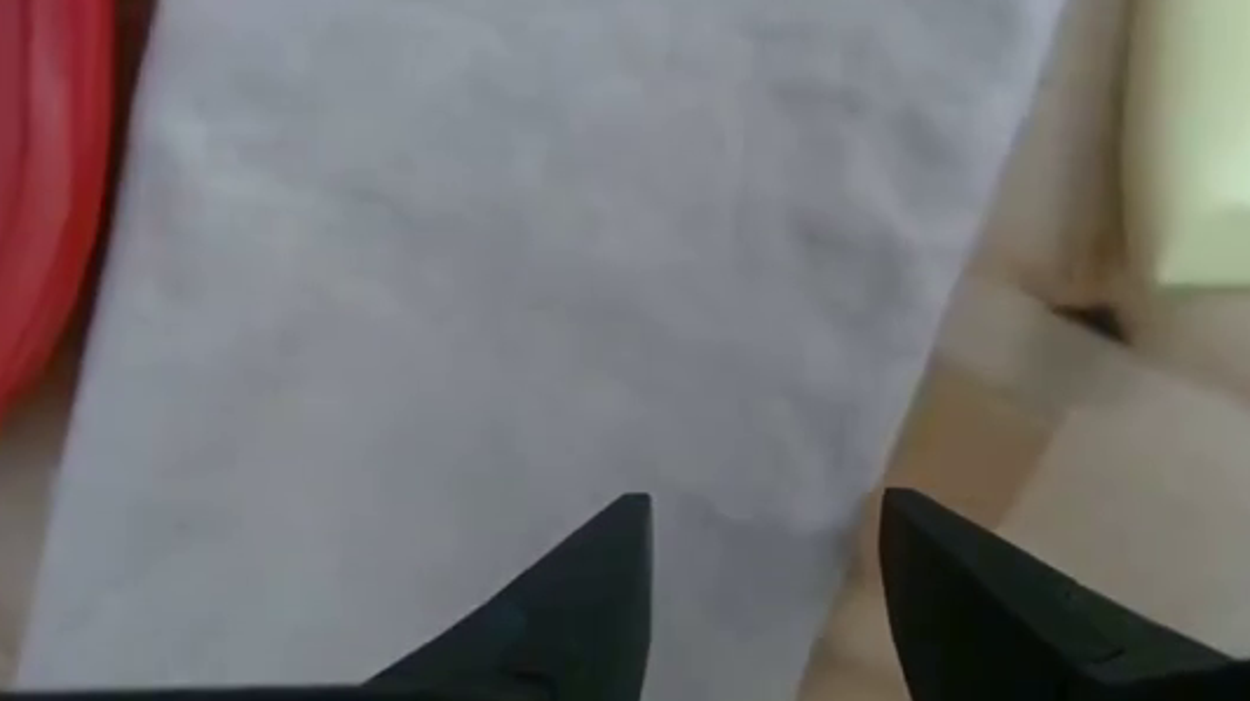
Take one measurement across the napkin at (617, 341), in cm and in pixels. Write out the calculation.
Physical size ≈ 12.1 cm
Endpoints: (110, 239), (905, 400)
Size in pixels = √((905 - 110)² + (400 - 239)²) = 811 px
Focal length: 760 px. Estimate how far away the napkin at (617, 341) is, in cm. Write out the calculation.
Depth = focal length × physical size / size in pixels = 760 × 12.1 / 811 = 11.3 cm
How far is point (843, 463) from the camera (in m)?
0.122
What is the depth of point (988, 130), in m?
0.113
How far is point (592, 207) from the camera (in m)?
0.118
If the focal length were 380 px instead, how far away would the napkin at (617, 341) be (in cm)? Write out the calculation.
Depth = focal length × physical size / size in pixels = 380 × 12.1 / 811 = 5.7 cm
